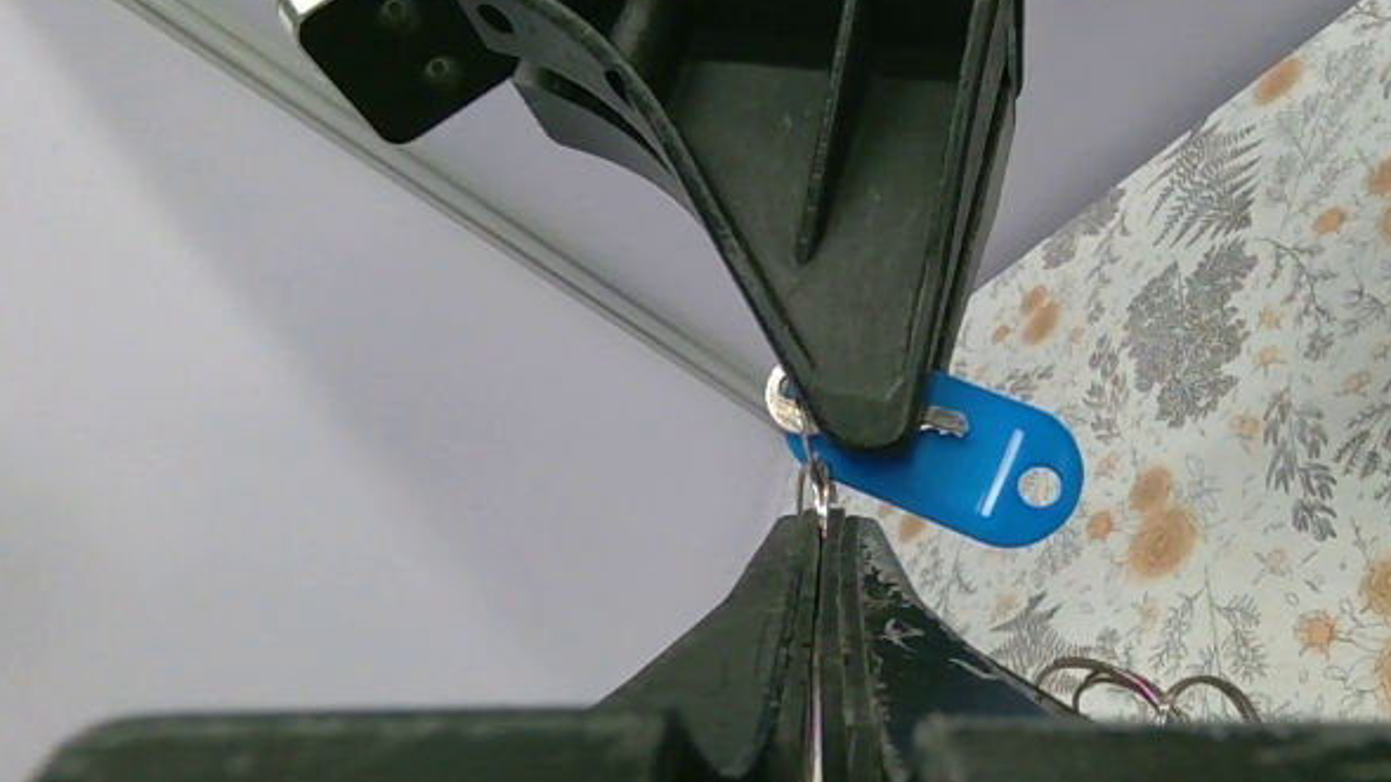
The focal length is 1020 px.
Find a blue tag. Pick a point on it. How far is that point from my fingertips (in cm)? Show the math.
Where the fingertips would meet: at (835, 540), depth ≈ 14.9 cm
Blue tag: at (945, 478), depth ≈ 15.1 cm
Ahead = object depth − fingertip depth = 15.1 − 14.9 = 0.2 cm
Right of the fingertips ≈ 1.6 cm
Down from the fingertips ≈ -0.9 cm
Distance = √(ahead² + right² + down²) = √(0.2² + 1.6² + (-0.9)²) = 1.8 cm
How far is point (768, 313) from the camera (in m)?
0.157
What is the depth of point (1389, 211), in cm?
54.7
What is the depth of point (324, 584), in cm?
75.4
